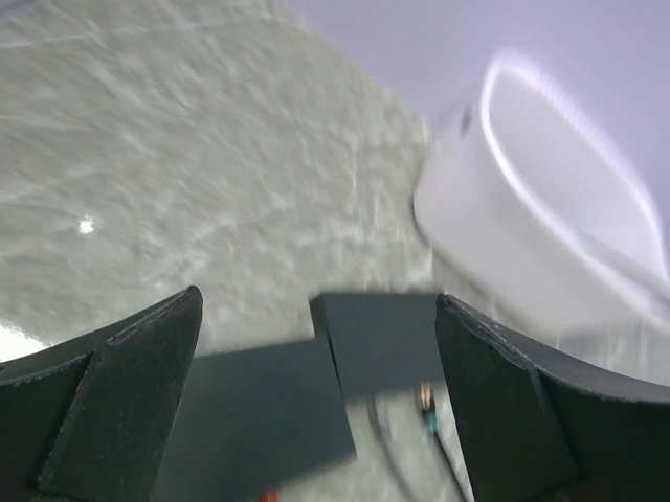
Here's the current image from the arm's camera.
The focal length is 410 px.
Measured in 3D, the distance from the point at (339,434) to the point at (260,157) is 10.8 inches.
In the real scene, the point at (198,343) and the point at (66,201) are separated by 5.7 inches, point to point.
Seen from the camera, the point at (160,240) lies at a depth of 13.0 inches.
